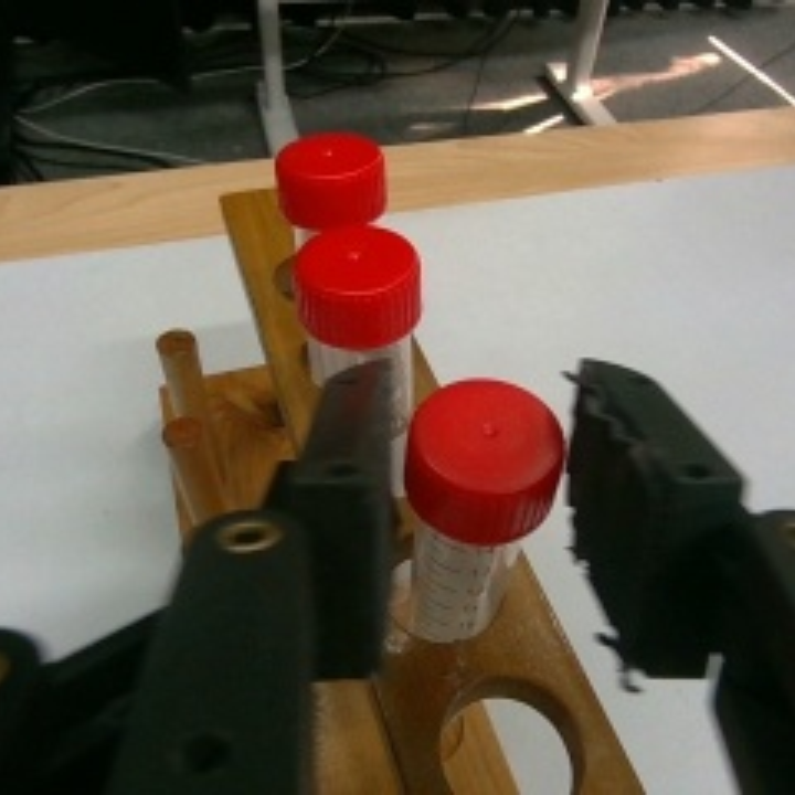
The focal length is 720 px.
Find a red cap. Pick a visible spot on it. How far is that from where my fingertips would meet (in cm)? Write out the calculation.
Where the fingertips would meet: at (478, 446), depth ≈ 11.4 cm
Red cap: at (481, 472), depth ≈ 8.3 cm
Ahead = object depth - fingertip depth = 8.3 - 11.4 = -3.1 cm
Right of the fingertips ≈ -0.2 cm
Down from the fingertips ≈ 0.1 cm
Total distance = sqrt(ahead^2 + right^2 + down^2) = sqrt((-3.1)^2 + (-0.2)^2 + 0.1^2) = 3.1 cm
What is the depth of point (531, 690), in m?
0.120
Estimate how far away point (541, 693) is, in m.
0.119
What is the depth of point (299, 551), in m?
0.065
